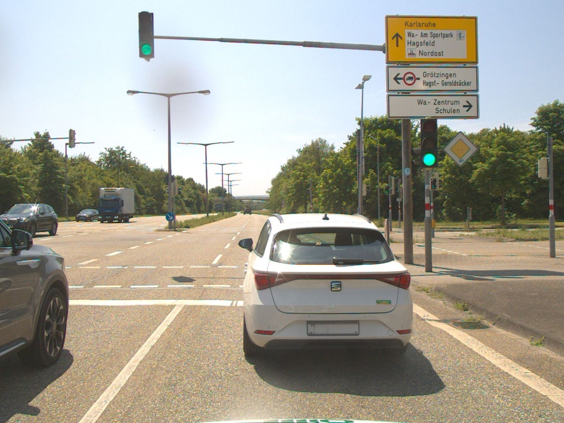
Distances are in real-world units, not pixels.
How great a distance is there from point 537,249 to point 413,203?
4037 cm

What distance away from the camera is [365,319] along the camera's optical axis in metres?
4.97

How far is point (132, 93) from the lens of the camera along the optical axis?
126 feet

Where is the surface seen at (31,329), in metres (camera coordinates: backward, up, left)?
(-4.93, -0.98, 2.18)

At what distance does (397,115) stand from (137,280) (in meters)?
8.05

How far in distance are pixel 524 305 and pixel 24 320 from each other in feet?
21.8

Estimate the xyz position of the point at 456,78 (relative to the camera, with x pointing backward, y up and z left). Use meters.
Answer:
(-15.59, 3.47, -4.78)

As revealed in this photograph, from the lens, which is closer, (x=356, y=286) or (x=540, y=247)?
(x=356, y=286)

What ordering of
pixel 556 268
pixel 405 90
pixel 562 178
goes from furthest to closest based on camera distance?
pixel 562 178, pixel 405 90, pixel 556 268

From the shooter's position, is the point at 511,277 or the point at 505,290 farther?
the point at 511,277

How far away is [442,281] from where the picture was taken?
11.7 meters

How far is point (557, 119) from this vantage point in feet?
182

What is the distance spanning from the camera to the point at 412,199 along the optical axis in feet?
206

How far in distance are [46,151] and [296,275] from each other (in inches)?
2891

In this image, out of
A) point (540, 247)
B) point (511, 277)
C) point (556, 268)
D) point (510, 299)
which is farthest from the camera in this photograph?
point (540, 247)

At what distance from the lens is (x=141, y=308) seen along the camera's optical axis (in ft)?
28.9

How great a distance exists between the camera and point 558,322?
702 centimetres

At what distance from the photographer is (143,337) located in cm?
686

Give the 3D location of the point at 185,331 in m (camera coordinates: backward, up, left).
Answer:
(-7.12, -1.44, 1.21)

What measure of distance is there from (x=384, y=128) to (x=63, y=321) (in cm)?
5885

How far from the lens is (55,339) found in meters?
5.41

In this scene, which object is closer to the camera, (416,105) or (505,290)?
(505,290)

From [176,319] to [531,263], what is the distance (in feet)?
36.1
